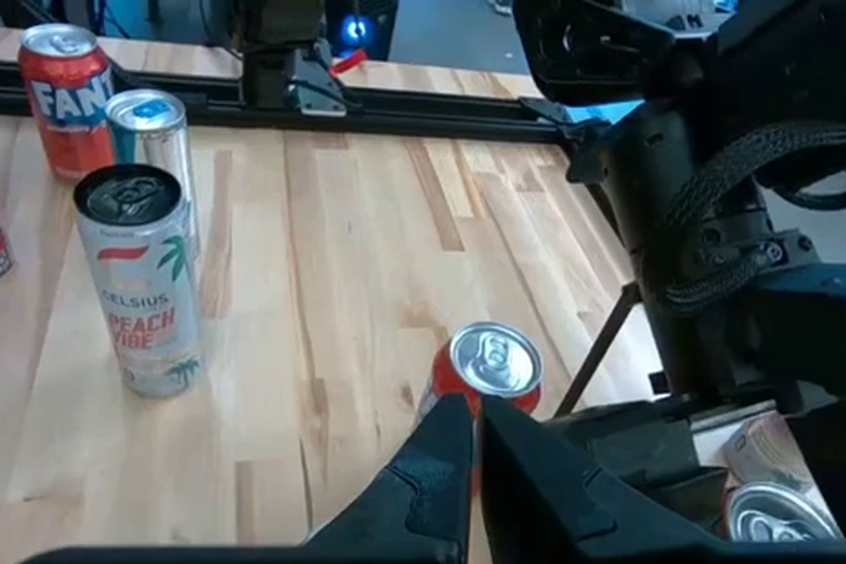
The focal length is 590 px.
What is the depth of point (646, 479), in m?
0.200
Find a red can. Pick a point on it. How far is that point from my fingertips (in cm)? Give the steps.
Where the fingertips would meet: at (485, 425), depth: about 10.9 cm
Red can: at (64, 70), depth: about 46.9 cm
Forward = object depth - fingertip depth = 46.9 - 10.9 = 36.0 cm
Right of the fingertips: about -30.1 cm
Down from the fingertips: about -22.1 cm
Total distance = sqrt(forward^2 + right^2 + down^2) = sqrt(36.0^2 + (-30.1)^2 + (-22.1)^2) = 51.9 cm
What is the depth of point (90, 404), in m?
0.401
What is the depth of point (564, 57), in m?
0.248
